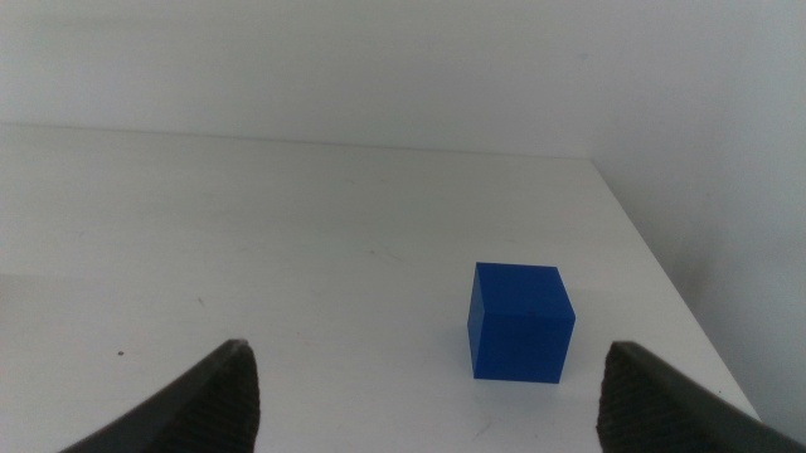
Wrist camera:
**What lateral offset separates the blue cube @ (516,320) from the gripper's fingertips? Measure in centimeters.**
Should be 5.6 cm right.

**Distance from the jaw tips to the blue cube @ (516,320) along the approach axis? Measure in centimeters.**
I'd say 17.8 cm.

